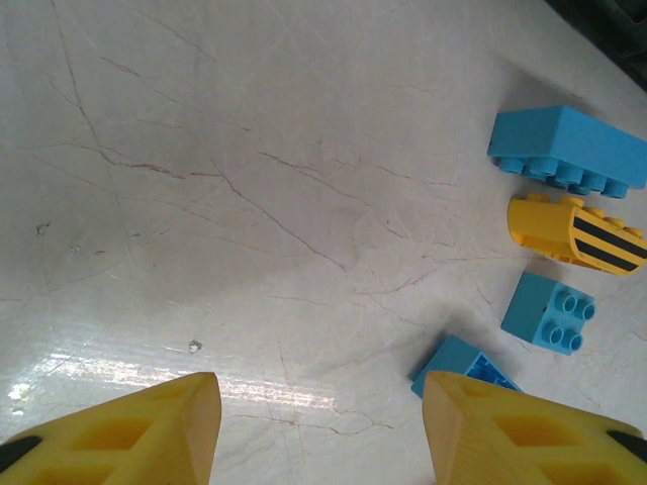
the long blue brick near x=565, y=147–the small blue brick near x=548, y=310 distance (centimetres):
7.6
the spot at x=604, y=240 to the spot at x=361, y=54 dist (centimetres):
12.9
closer to viewer the spot at x=520, y=455 vs the spot at x=604, y=240:
spot at x=520, y=455
depth of the long blue brick near x=565, y=147 (centimetres):
14.9
